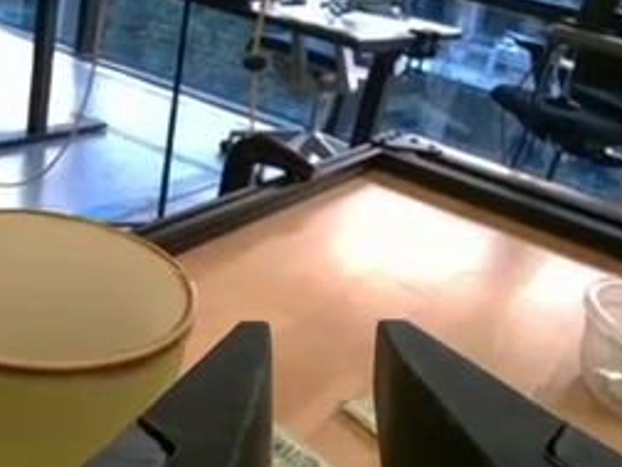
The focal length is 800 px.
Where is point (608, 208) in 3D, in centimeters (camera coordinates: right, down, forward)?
(29.6, -2.5, 83.5)

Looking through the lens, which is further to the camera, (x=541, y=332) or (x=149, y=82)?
(x=149, y=82)

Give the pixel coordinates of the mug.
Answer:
(28,361)

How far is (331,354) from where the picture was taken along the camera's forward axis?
0.471 metres

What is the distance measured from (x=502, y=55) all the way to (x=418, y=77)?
0.362 m

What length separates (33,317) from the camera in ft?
0.753

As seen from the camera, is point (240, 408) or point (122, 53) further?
point (122, 53)

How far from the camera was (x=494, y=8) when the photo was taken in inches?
135.30

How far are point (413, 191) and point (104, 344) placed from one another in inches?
23.35

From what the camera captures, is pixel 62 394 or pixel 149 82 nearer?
pixel 62 394

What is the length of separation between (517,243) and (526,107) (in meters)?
2.663

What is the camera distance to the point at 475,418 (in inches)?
3.03

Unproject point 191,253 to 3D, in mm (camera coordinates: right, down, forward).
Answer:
(-84, 14, 550)

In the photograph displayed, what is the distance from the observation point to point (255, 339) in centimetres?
9.9

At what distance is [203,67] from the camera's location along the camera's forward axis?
147.33 inches

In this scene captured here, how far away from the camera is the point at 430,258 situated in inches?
25.53

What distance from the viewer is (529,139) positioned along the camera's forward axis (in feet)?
11.451

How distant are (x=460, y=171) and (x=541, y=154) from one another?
9.118 feet
